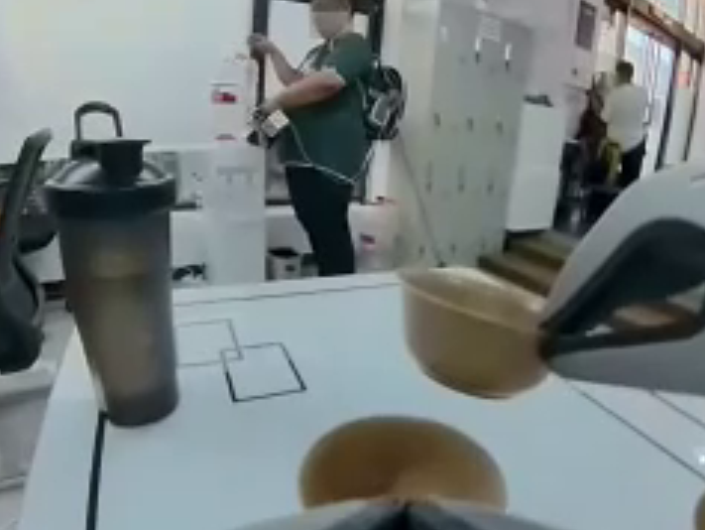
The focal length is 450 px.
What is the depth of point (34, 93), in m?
2.083
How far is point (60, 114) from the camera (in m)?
2.210
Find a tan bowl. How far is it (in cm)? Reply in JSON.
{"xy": [370, 457], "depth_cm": 28.1}
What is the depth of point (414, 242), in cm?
305.8
